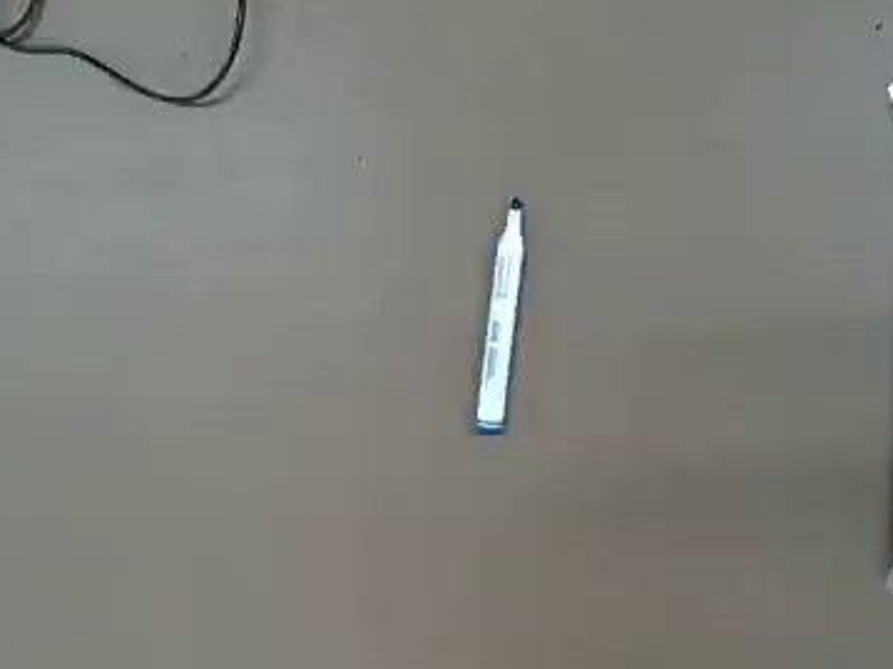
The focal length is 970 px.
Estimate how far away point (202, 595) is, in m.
0.607
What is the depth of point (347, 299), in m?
0.571
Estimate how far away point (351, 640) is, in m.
0.611
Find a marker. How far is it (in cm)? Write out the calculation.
Pixel: (508, 249)
Endpoints: (489, 434), (514, 199)
Span in the image = sqrt((514 - 489)^2 + (434 - 199)^2) = 236 px
Real span: about 13.7 cm
Distance = focal length * real span / span in the image = 970 * 13.7 / 236 = 56.3 cm
